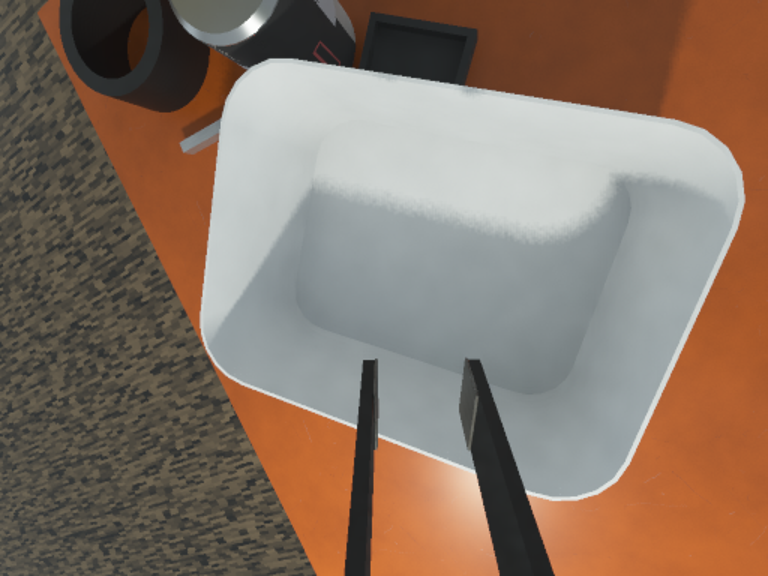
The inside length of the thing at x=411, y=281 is 23.7 cm.
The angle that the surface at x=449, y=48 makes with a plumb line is 89°.
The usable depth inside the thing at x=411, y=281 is 11.3 cm.
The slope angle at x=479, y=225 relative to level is 0°.
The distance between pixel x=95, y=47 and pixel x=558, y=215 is 39.8 cm.
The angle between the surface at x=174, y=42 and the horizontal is 90°.
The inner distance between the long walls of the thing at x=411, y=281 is 17.8 cm.
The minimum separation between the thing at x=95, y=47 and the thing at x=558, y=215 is 12.1 cm.
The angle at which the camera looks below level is 71°.
